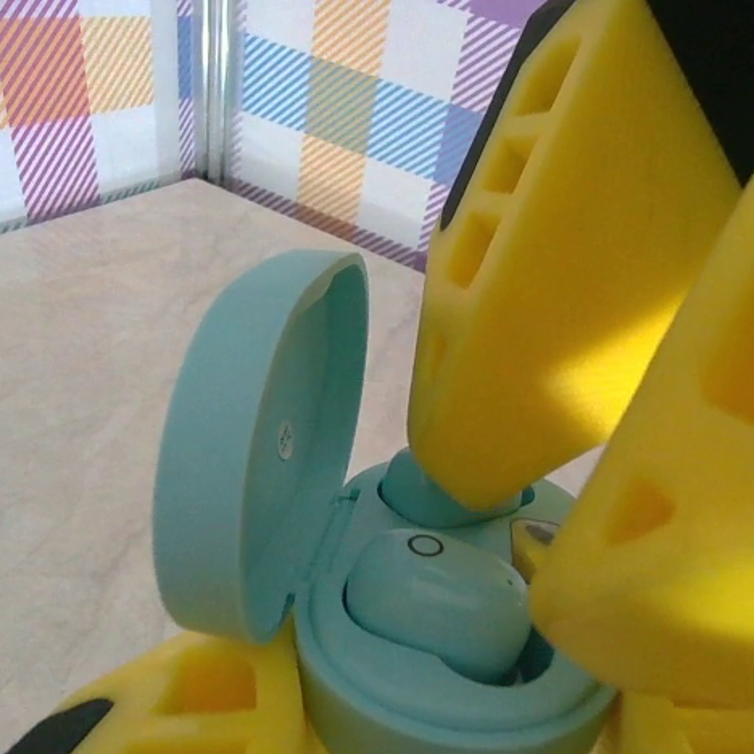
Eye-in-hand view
Going straight from the earbud at (429,592) to the lid at (265,403) covers 1 inch.
The range from the camera to the lid at (265,403) is 2 inches.
As far as I can tell, the charging case at (261,532) is 3 inches from the camera.
